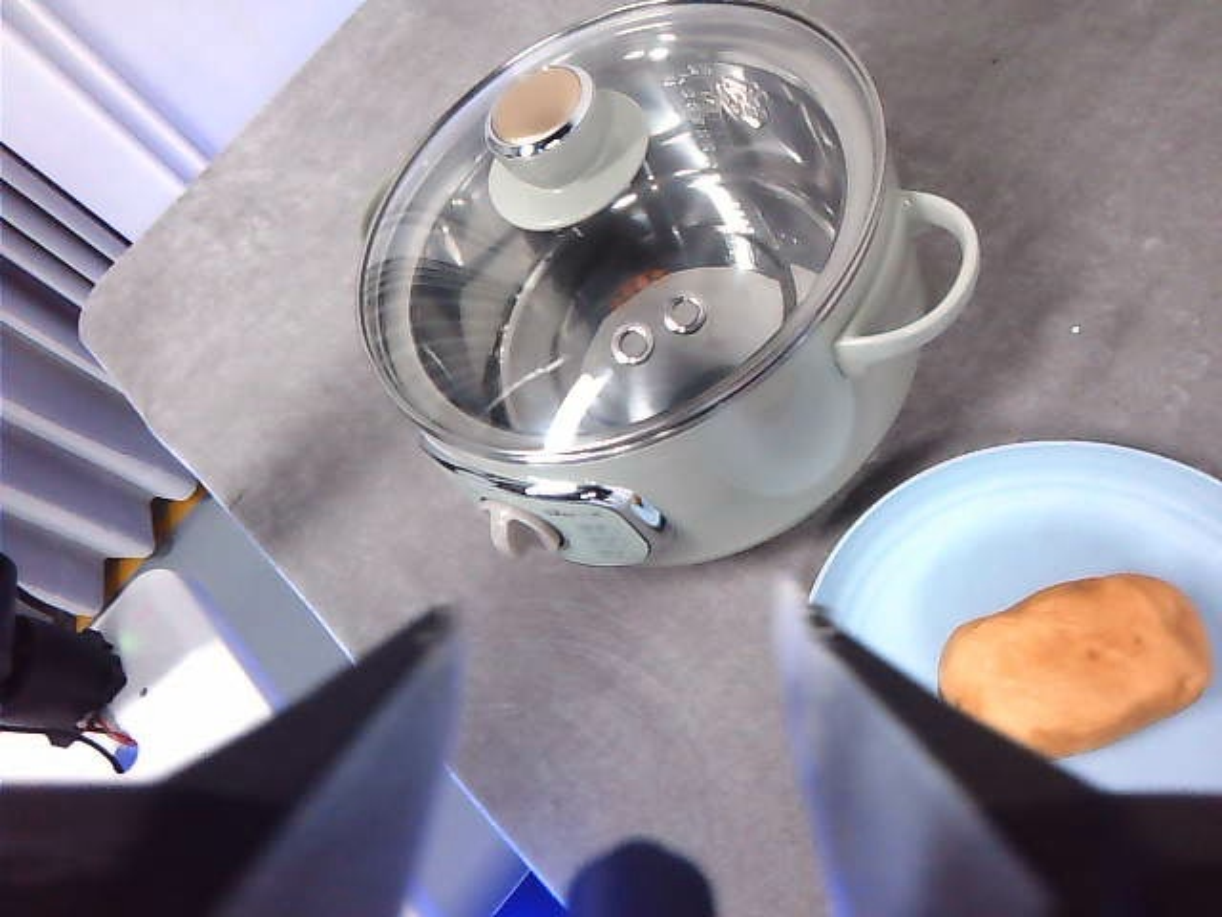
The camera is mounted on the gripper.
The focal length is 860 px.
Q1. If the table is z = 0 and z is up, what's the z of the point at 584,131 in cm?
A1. 18.2 centimeters

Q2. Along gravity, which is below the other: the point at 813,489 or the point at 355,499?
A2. the point at 355,499

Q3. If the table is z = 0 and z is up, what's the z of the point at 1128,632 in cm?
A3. 5.7 centimeters

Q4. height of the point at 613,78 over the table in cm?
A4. 12.1 centimeters

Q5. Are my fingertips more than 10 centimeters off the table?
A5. yes

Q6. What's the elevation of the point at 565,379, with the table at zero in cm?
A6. 3.7 centimeters

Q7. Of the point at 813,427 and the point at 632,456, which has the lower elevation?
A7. the point at 813,427

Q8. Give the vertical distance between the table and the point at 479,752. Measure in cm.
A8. 0.0 centimeters

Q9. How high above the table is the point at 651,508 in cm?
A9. 9.3 centimeters

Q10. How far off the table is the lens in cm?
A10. 39.2 centimeters

